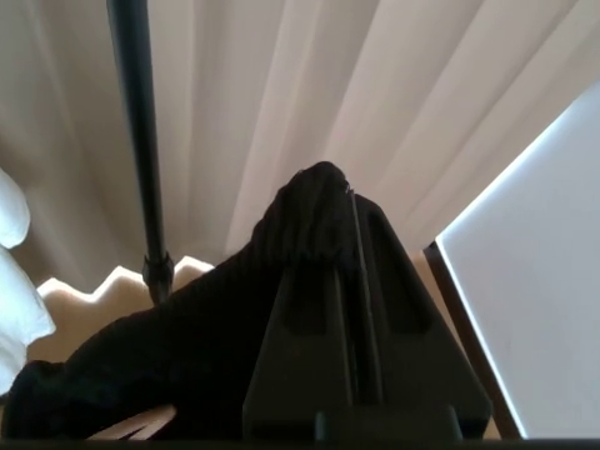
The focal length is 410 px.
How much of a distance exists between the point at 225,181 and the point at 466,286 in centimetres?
92.2

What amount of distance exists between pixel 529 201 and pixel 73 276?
127.9 cm

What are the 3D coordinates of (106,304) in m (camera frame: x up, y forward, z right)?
(-0.235, 1.215, -0.571)

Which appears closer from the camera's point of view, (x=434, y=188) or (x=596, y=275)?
(x=596, y=275)

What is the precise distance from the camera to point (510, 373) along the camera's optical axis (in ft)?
4.057

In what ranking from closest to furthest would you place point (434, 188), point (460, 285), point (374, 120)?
point (374, 120)
point (434, 188)
point (460, 285)

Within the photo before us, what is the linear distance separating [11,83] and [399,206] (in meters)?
0.993

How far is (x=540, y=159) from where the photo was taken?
1.094 meters

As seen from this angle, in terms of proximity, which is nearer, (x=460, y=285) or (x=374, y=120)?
(x=374, y=120)

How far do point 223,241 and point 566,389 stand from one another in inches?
40.85

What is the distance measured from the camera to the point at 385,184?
112.8 centimetres

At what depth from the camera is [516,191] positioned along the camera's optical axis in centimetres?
117.1

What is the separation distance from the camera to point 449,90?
86.4 cm

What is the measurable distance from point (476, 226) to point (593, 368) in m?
0.512

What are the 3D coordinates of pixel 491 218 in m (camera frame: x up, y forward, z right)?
(0.022, 1.264, 0.607)

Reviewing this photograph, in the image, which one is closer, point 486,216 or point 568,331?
point 568,331

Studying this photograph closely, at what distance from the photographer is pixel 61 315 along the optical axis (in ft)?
3.820

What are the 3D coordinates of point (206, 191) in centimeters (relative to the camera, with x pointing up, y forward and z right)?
(8.2, 101.3, -22.8)

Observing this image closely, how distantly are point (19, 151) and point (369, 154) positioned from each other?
720mm

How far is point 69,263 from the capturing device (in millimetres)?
1051

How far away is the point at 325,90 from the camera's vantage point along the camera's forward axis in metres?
0.793

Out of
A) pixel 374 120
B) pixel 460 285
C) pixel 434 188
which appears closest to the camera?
pixel 374 120

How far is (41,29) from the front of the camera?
0.597m
